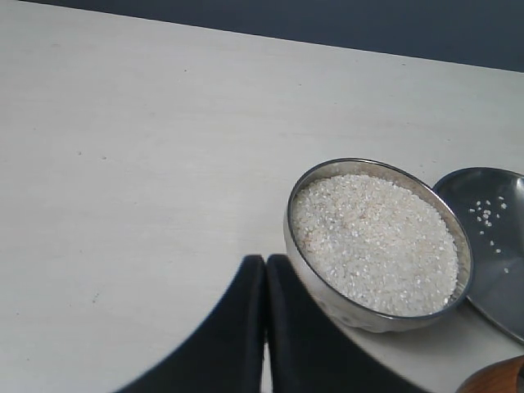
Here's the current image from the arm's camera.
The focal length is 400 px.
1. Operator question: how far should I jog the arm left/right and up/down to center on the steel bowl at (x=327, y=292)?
3.9 cm to the right, then 7.9 cm down.
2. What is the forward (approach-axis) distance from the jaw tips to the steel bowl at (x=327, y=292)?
10.4 cm.
